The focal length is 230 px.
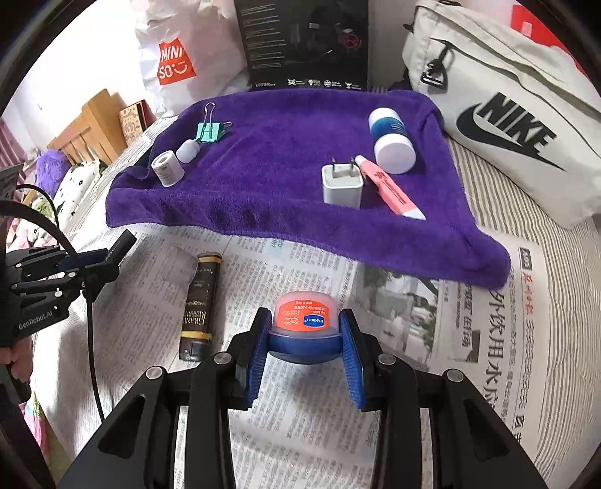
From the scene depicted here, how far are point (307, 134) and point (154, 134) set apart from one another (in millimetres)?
316

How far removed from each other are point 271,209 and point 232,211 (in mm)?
31

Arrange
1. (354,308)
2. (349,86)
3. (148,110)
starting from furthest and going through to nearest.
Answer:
1. (148,110)
2. (349,86)
3. (354,308)

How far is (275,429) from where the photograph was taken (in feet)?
0.337

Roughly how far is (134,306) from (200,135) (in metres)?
0.221

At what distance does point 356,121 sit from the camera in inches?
9.41

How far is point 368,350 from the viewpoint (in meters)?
0.084

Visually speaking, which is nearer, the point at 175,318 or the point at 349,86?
the point at 175,318

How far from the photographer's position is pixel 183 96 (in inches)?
11.88

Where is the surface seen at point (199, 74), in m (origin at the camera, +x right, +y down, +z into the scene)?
(-0.175, -0.301, 0.264)

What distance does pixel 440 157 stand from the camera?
16.2 centimetres

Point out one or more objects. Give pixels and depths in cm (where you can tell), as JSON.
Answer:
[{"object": "newspaper", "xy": [481, 339], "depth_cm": 11.4}, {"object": "striped bed cover", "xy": [526, 211]}, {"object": "clear cap", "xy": [180, 268]}, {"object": "orange lid", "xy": [304, 325], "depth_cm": 10.6}, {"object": "pink highlighter", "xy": [391, 188], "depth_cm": 16.5}, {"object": "purple towel", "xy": [271, 166], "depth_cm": 20.9}]

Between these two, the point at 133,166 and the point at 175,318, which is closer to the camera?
the point at 175,318

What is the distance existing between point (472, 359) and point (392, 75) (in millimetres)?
454

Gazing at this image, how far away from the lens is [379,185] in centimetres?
17.0

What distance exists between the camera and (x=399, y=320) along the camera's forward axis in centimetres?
13.1

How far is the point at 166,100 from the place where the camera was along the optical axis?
0.309 m

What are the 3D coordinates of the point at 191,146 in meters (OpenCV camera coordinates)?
(-0.133, -0.128, 0.223)
